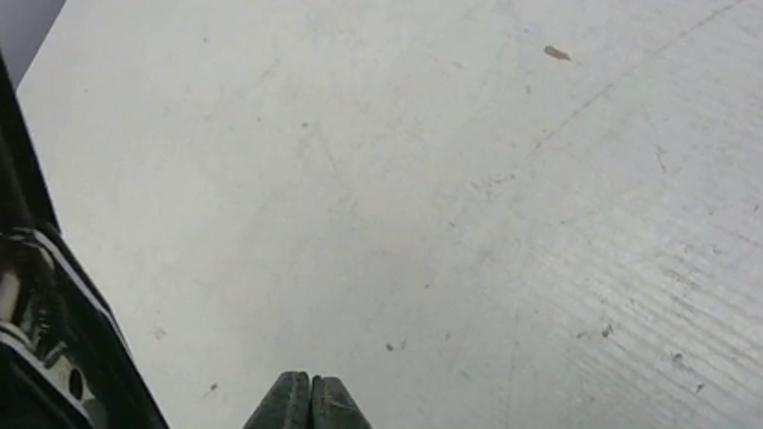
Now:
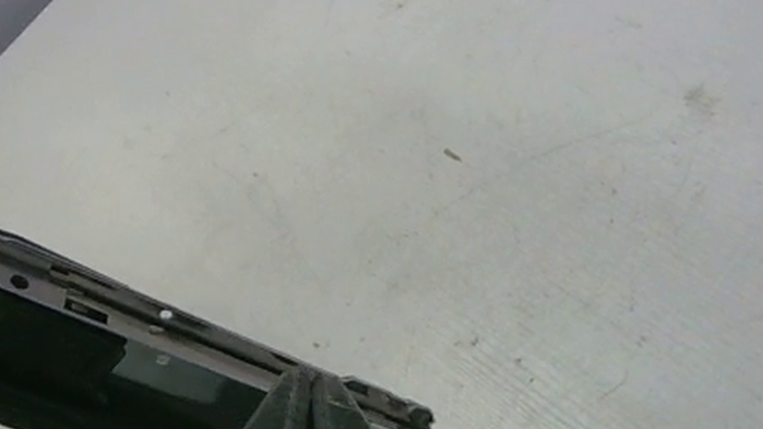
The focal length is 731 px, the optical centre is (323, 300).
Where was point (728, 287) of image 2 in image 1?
out of view
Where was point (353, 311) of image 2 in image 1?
[434, 296]
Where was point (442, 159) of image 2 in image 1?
[543, 62]
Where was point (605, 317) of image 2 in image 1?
out of view
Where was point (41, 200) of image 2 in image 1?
[90, 191]
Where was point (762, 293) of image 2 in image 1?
out of view
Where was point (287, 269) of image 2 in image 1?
[349, 245]
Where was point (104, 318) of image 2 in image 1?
moved
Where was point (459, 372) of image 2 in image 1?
[586, 378]
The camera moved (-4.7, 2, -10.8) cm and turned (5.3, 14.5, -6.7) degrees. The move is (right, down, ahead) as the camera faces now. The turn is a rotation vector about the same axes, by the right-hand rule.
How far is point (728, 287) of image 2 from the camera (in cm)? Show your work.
Same point in image 1: out of view, so can't triangulate
Estimated depth ≈ 33.2 cm
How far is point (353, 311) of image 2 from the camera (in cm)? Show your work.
Same point in image 1: (434, 296)
Lens distortion: small
Corrected for the turn = (434, 296) rotated by (-5.3, -14.5, 6.7) degrees = (244, 366)
Shift in x = 244 − 353 = -109 px
Pixels from centre = 244 − 323 = -79 px
Depth = (focal length × move right − pixels from centre × move ahead) / shift = (731 × (-4.7) − (-79) × (-10.8)) / (-109) = (-3435.7 − 853.2) / (-109) = -4288.9 / (-109) = 39.3 cm
